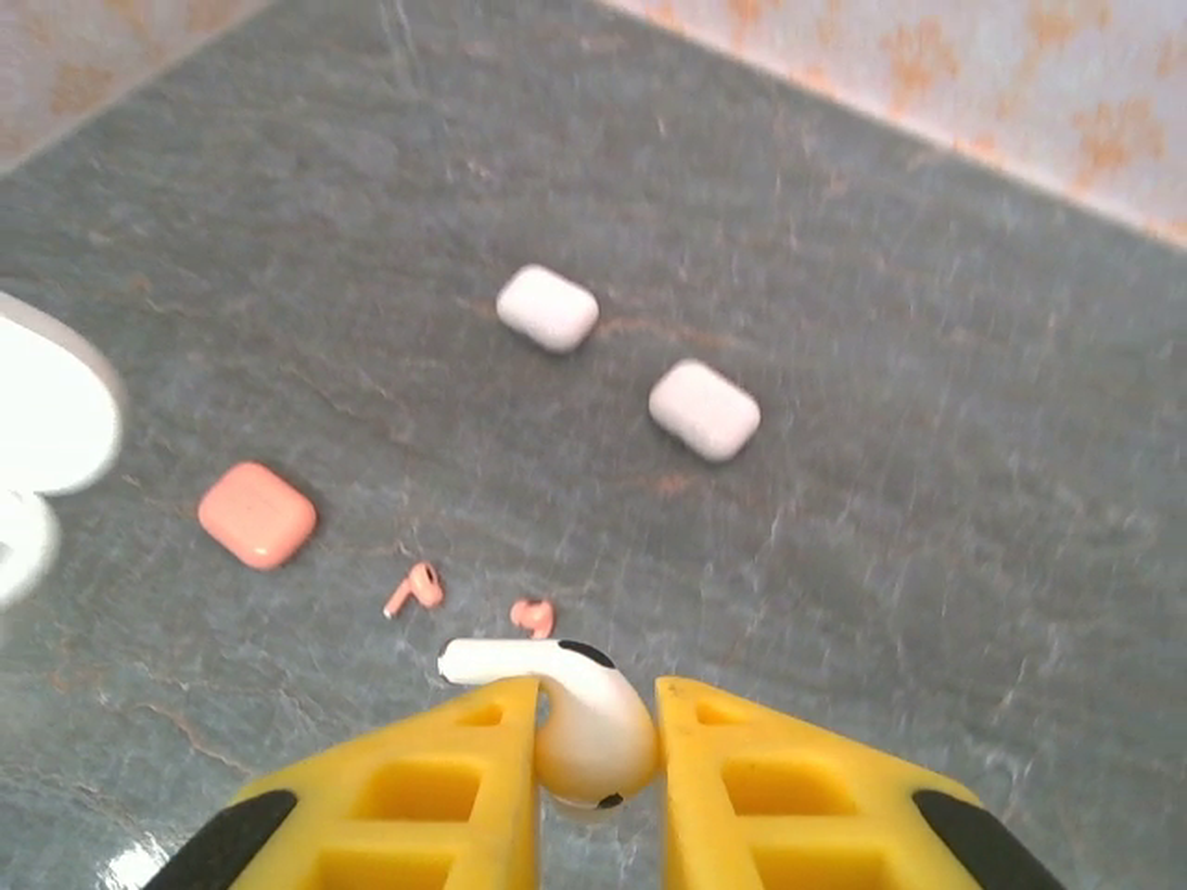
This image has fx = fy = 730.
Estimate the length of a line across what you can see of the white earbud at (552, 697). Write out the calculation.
Physical size: about 2.6 cm
Opposite edges: (500, 640), (639, 790)
Size in pixels = sqrt((639 - 500)^2 + (790 - 640)^2) = 205 px
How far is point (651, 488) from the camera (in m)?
0.41
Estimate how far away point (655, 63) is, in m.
0.58
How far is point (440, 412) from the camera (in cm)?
43.1
